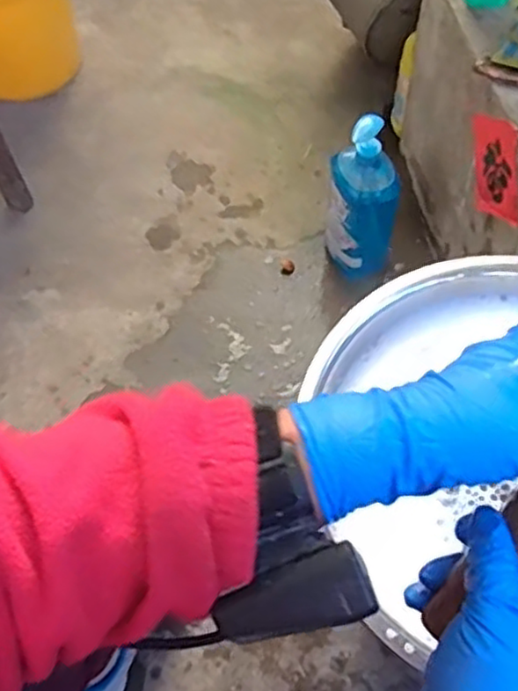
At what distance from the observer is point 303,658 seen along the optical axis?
84.9 cm

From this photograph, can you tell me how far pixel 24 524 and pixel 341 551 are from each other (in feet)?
0.441

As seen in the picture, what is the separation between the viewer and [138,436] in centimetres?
30.2

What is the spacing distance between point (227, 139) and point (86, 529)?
1050 mm

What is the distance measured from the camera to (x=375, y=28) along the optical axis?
1.079m

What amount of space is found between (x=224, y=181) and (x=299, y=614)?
975mm

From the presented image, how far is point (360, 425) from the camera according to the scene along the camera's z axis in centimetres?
31.3

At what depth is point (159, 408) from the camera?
311 millimetres

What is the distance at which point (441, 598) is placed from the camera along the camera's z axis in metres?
0.378

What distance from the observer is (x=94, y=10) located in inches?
55.00

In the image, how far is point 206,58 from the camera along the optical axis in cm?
134.1

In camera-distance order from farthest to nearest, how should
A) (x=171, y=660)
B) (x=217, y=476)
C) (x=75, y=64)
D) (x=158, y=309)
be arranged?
(x=75, y=64), (x=158, y=309), (x=171, y=660), (x=217, y=476)

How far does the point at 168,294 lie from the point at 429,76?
1.716ft

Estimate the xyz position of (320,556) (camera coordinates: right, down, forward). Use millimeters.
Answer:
(28, 93, 313)

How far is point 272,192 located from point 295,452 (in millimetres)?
926

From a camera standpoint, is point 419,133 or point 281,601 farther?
point 419,133

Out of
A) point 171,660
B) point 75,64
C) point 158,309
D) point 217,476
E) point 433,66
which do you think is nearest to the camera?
point 217,476

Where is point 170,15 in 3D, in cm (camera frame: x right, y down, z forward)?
(-18.3, -68.2, 139.5)

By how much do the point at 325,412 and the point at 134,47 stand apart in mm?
1235

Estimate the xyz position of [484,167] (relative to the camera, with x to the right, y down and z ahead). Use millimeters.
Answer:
(284, -225, 850)

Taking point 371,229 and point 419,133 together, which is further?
point 419,133

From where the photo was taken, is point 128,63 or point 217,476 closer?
point 217,476

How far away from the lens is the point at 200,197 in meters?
1.179
